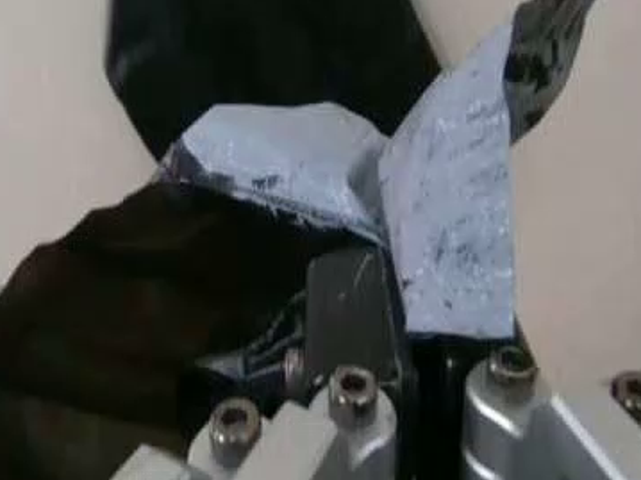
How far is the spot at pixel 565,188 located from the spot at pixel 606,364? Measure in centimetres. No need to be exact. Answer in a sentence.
In the real scene, the spot at pixel 565,188 and the spot at pixel 606,364 are separated by 23 cm, point to point.
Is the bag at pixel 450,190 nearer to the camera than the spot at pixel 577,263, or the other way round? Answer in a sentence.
Between the bag at pixel 450,190 and the spot at pixel 577,263, the nearer to the camera turns out to be the bag at pixel 450,190.
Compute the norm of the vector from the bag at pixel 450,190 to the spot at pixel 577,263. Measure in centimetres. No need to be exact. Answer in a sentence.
The real-world distance between the bag at pixel 450,190 and the spot at pixel 577,263 is approximately 62 cm.
